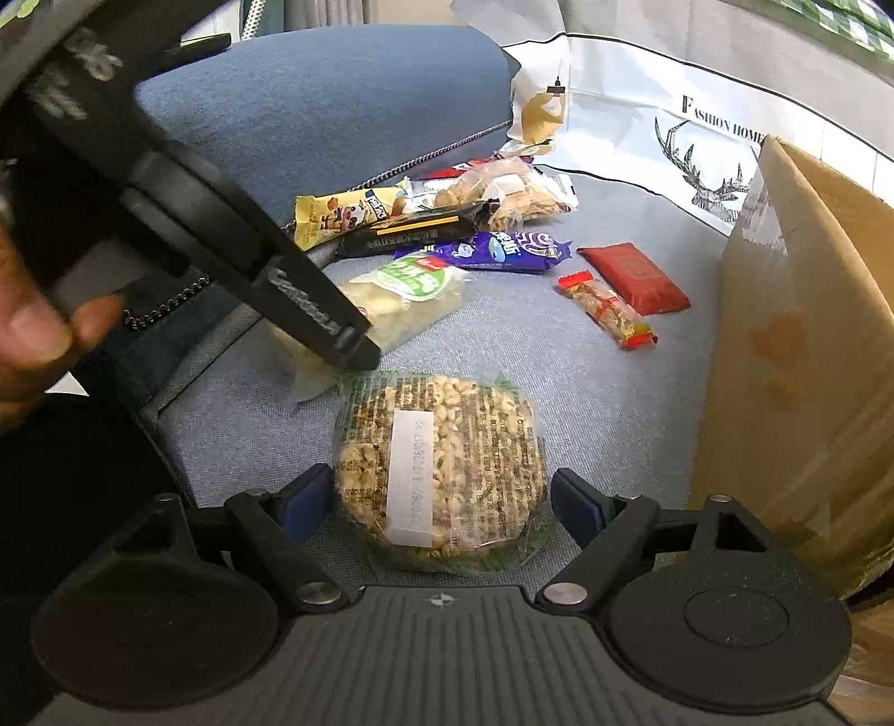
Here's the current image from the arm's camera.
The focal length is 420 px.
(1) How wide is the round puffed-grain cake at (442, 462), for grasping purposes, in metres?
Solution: 0.067 m, roughly.
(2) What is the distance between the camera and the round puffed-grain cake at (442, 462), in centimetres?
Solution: Looks like 12.4 cm.
